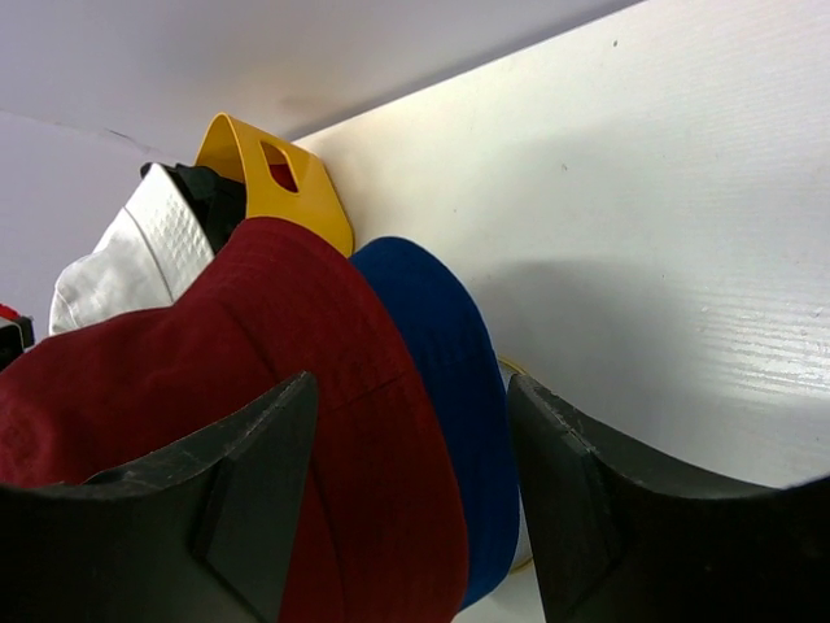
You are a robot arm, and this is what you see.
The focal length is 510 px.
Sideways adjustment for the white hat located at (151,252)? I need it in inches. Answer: left 9.0 in
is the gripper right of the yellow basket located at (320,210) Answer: yep
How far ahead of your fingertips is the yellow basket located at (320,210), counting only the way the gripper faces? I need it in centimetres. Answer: 30.0 cm
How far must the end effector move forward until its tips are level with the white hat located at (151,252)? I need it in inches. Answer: 9.7 in
